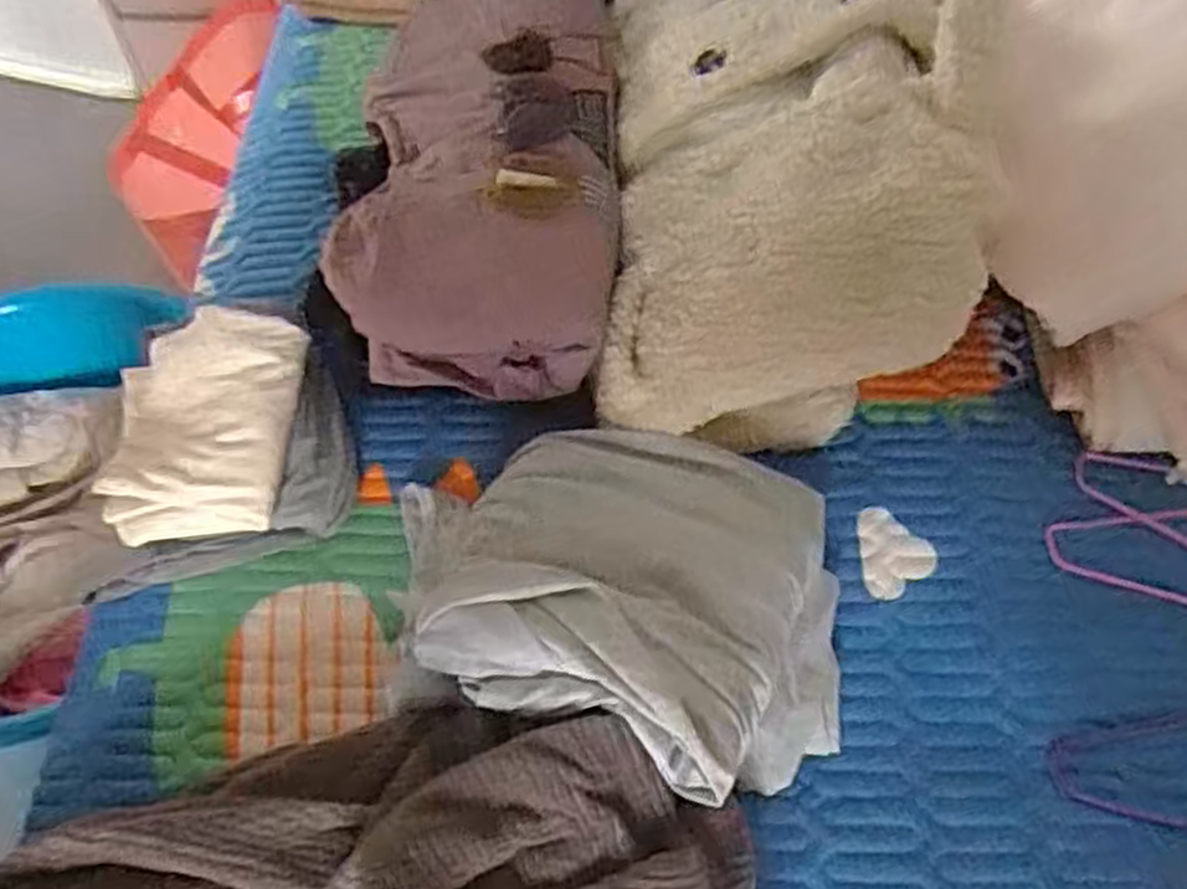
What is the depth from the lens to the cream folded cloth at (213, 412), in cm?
69.2
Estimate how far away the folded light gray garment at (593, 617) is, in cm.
59.0
